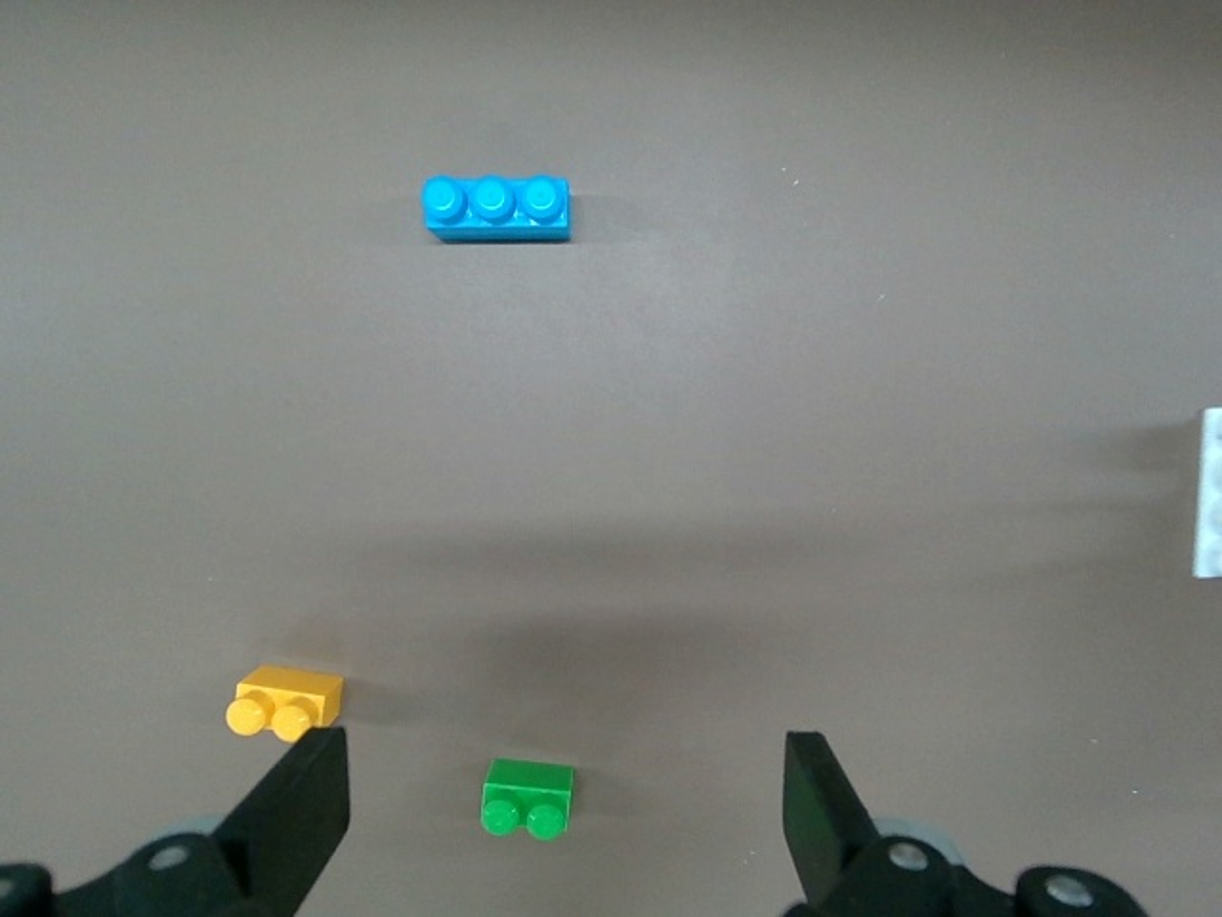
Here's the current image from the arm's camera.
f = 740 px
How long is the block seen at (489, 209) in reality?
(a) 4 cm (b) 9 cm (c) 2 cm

b

